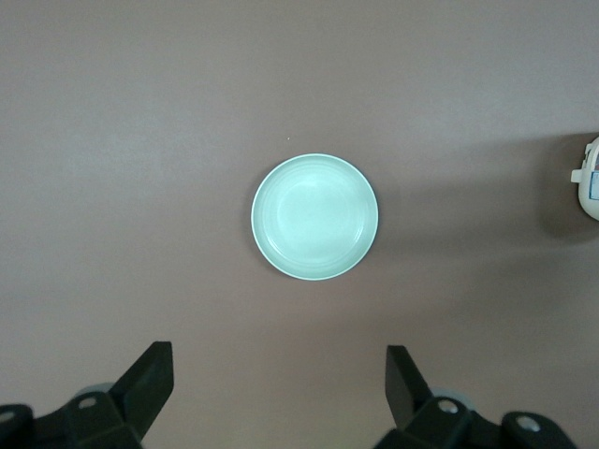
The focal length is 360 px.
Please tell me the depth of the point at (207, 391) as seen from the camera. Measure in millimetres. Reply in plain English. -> The camera is 580 mm from the point at (207, 391).
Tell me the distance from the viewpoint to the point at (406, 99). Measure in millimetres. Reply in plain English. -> Looks like 516 mm.
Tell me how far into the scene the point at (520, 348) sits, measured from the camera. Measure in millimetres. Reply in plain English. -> About 578 mm from the camera.
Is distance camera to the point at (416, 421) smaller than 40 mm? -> no
